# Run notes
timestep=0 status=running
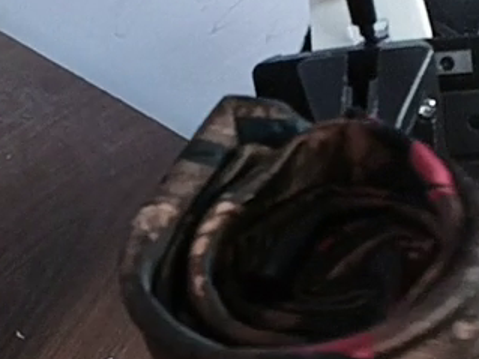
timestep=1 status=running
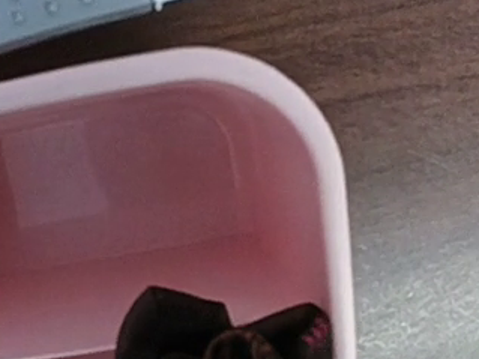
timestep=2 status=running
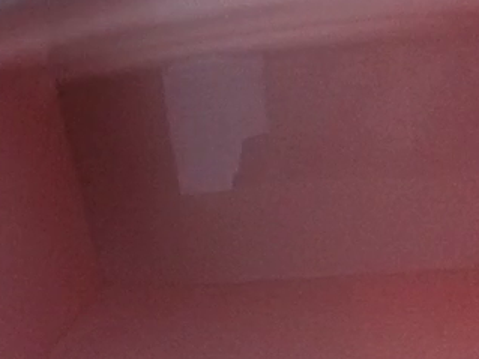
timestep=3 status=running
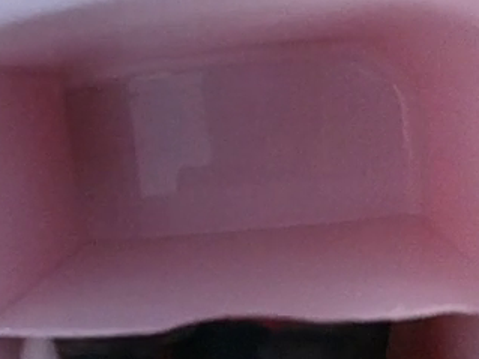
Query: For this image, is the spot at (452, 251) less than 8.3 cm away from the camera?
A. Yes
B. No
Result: B. No
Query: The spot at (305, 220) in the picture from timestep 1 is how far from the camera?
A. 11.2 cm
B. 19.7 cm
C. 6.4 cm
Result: A. 11.2 cm
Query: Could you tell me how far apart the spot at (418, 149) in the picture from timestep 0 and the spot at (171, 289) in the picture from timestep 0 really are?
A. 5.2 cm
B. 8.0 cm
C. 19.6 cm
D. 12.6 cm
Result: A. 5.2 cm
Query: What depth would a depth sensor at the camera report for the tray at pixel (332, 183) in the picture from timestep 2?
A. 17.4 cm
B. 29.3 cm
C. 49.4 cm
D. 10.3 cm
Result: D. 10.3 cm
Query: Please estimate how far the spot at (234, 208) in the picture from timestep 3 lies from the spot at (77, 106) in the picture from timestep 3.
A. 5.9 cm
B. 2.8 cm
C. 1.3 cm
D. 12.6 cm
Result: A. 5.9 cm
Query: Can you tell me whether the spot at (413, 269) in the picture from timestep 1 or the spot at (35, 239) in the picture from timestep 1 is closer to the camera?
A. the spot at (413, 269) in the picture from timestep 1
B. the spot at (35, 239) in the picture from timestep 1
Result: B. the spot at (35, 239) in the picture from timestep 1
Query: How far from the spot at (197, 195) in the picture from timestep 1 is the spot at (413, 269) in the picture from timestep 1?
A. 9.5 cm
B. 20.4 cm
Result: A. 9.5 cm
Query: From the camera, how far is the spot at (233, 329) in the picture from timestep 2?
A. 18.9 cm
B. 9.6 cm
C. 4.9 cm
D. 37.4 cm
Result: B. 9.6 cm
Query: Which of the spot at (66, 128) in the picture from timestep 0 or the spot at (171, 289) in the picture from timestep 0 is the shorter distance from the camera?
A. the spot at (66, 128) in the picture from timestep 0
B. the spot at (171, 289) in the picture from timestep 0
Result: B. the spot at (171, 289) in the picture from timestep 0
